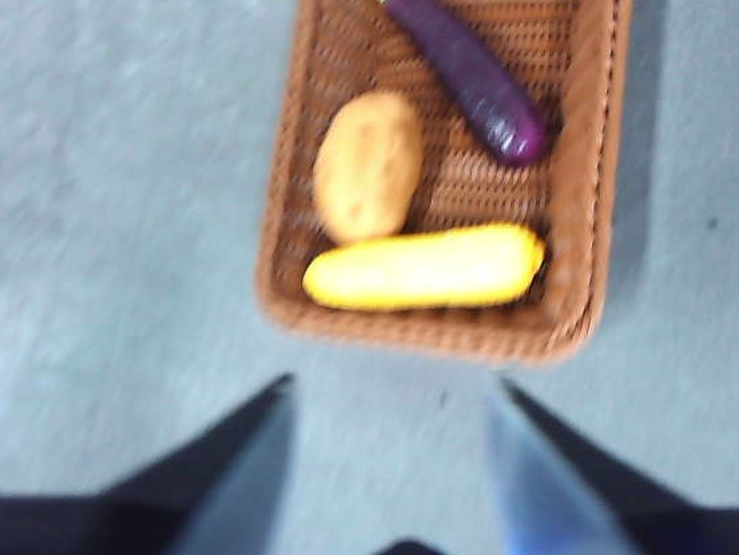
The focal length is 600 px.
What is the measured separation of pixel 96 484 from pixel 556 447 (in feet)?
1.395

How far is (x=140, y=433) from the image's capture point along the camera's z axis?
1.423 feet

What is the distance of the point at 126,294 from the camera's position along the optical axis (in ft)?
1.504

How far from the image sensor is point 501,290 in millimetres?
321

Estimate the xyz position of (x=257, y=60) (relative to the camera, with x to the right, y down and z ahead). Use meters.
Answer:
(-0.083, -0.161, 0.453)

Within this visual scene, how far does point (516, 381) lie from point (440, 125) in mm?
169

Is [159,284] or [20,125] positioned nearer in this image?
[159,284]

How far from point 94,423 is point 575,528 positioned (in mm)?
434

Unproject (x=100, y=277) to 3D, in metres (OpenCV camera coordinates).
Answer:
(-0.202, 0.000, 0.469)

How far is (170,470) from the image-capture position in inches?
3.44

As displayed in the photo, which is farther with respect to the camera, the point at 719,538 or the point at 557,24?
the point at 557,24

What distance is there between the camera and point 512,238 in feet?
1.050

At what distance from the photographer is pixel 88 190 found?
486 millimetres

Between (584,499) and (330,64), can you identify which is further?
(330,64)

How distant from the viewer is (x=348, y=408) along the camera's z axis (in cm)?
38.6

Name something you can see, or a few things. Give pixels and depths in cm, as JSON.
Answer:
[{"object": "basket", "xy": [579, 177], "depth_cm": 31.2}]

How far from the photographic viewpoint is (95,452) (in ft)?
1.456

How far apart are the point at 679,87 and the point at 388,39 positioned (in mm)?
190
